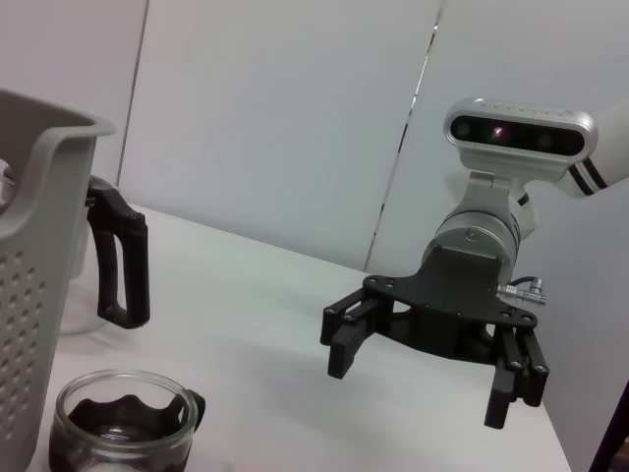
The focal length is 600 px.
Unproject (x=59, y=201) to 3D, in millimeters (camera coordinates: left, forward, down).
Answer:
(107, 260, -17)

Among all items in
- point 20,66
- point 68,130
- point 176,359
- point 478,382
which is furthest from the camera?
point 20,66

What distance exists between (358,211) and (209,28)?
1.079 feet

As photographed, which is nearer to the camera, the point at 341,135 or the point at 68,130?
the point at 68,130

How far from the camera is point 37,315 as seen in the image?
280 millimetres

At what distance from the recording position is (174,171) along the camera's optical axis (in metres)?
0.887

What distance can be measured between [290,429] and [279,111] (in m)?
0.524

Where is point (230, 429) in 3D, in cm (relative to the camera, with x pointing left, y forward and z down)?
(5.3, 41.2, 13.0)

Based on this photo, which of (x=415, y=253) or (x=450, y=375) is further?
(x=415, y=253)

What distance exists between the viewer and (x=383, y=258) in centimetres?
88.1

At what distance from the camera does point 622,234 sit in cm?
78.6

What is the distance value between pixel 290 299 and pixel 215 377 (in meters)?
0.213

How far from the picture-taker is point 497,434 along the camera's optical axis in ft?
1.638

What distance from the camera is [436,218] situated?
2.815 ft

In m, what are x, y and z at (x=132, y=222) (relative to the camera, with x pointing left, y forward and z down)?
(0.132, 0.449, -0.013)

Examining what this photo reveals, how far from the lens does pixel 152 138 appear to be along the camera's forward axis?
2.886 ft

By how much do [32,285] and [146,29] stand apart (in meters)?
0.663

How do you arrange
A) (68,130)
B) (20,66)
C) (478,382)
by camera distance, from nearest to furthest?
1. (68,130)
2. (478,382)
3. (20,66)

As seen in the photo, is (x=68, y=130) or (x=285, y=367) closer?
(x=68, y=130)

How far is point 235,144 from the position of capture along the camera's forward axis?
866 millimetres

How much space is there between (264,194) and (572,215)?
16.53 inches

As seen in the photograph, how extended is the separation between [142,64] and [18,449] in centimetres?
66.4

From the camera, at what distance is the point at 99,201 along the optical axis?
447 millimetres
